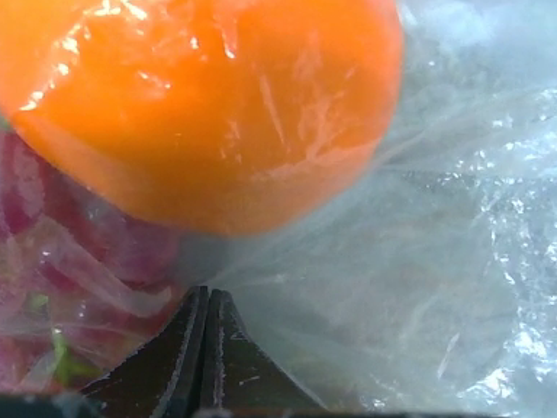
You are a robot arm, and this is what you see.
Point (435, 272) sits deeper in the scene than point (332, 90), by 8.0 centimeters.
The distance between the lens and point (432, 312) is 20.1 centimeters.
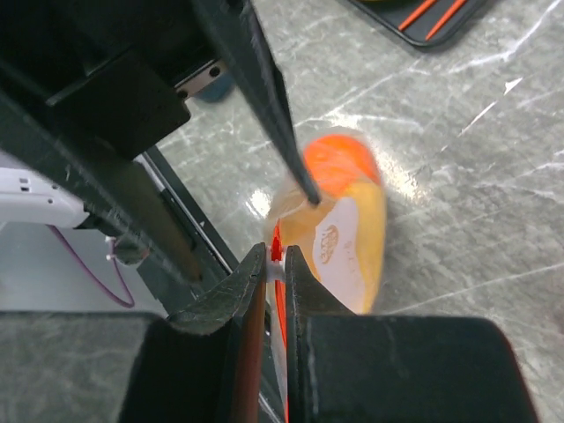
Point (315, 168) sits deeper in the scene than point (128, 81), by 12.4 centimeters.
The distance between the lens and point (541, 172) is 38.9 centimeters.
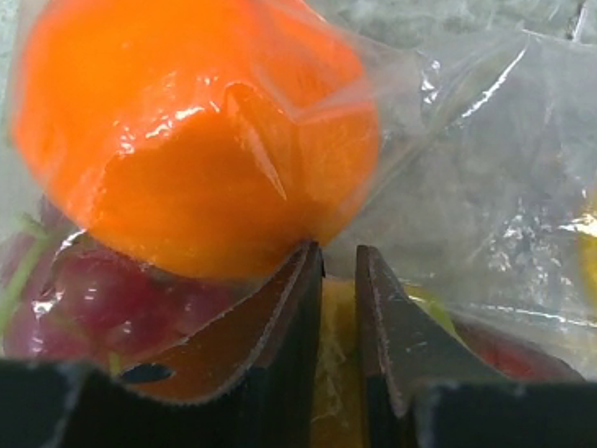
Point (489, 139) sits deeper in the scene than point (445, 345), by 13.3 centimeters.
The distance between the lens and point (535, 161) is 22.5 centimeters.
